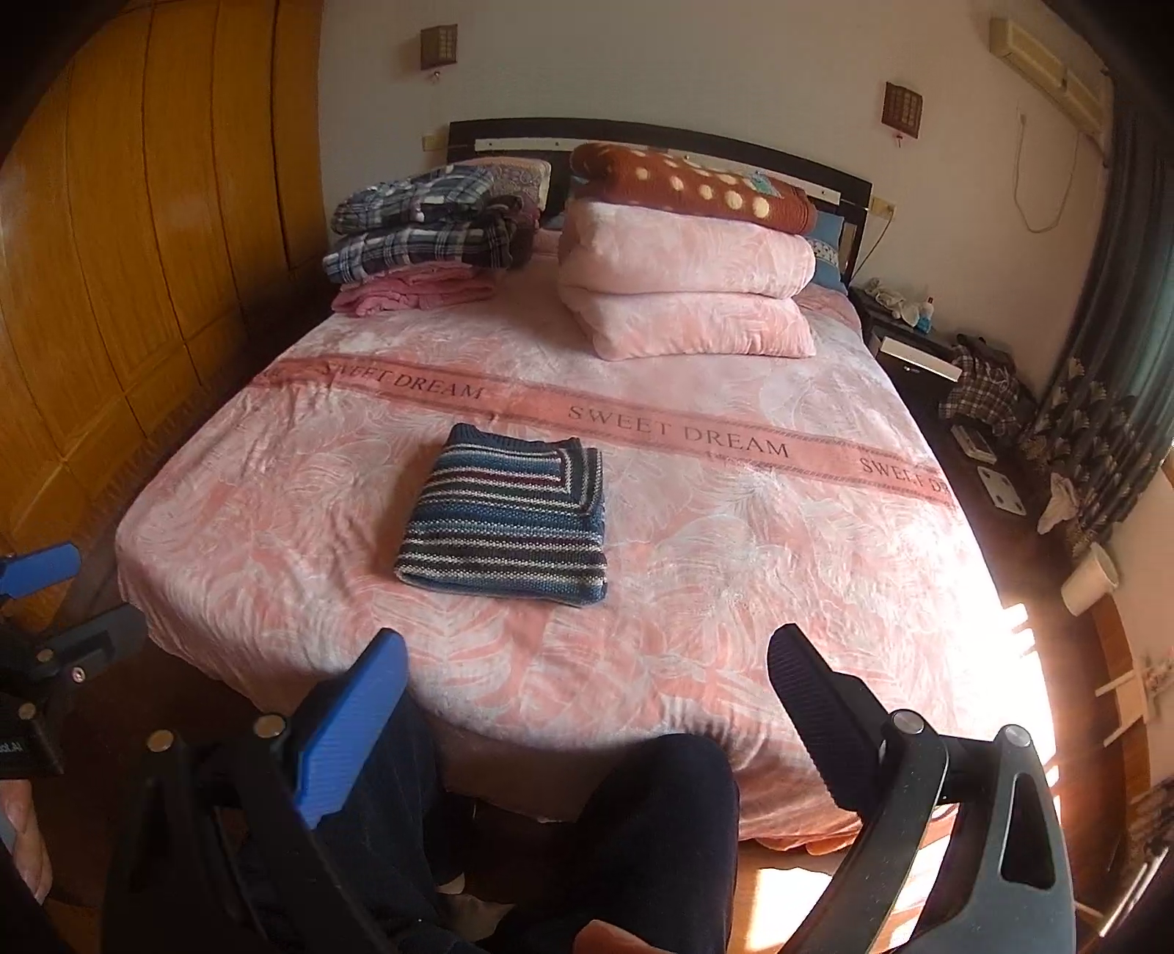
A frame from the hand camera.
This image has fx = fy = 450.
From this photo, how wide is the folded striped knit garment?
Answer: Around 24.7 cm
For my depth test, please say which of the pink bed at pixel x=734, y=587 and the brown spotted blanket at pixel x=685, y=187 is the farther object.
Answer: The brown spotted blanket
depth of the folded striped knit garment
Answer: Around 54.3 cm
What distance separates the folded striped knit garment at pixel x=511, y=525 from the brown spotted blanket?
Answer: Around 78.3 cm
